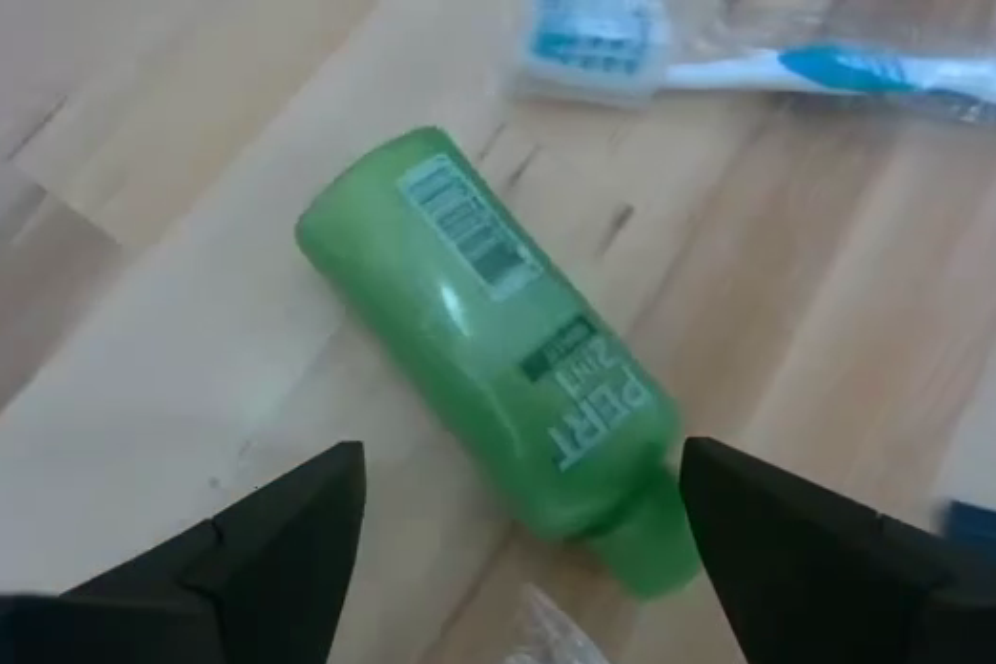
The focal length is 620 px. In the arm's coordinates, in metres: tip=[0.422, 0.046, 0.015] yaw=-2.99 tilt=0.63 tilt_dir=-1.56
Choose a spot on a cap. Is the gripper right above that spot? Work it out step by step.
Cap: at (647, 544)
Going straight down, the gripper lands at: (532, 457)
Offset right in the image ~ 0.023 m
Offset up in the image ~ -0.015 m
Image right, in the arm's axes = (cos(yaw), sin(yaw)) = (cos(-2.99), sin(-2.99)) = (-0.989, -0.151)
Image up, in the arm's axes = (-sin(yaw), cos(yaw)) = (0.151, -0.989)
Move = offset right * image right + offset up * image up = 0.023 * (-0.989, -0.151) + (-0.015) * (0.151, -0.989) = (-0.025, 0.011) m
New position = tip + move = (0.422, 0.046) + (-0.025, 0.011) = (0.397, 0.057) m
Distance to move = sqrt((-0.025)**2 + 0.011**2) = 0.027 m
Lined up (within 0.02 m)? 0.027 >= 0.02, so no
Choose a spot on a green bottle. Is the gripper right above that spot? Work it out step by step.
Green bottle: at (523, 371)
Going straight down, the gripper lands at: (532, 457)
Offset right in the image ~ -0.002 m
Offset up in the image ~ 0.015 m
Image right, in the arm's axes = (cos(yaw), sin(yaw)) = (cos(-2.99), sin(-2.99)) = (-0.989, -0.151)
Image up, in the arm's axes = (-sin(yaw), cos(yaw)) = (0.151, -0.989)
Move = offset right * image right + offset up * image up = -0.002 * (-0.989, -0.151) + 0.015 * (0.151, -0.989) = (0.004, -0.015) m
New position = tip + move = (0.422, 0.046) + (0.004, -0.015) = (0.426, 0.031) m
Distance to move = sqrt(0.004**2 + (-0.015)**2) = 0.016 m
Lined up (within 0.02 m)? 0.016 < 0.02, so yes
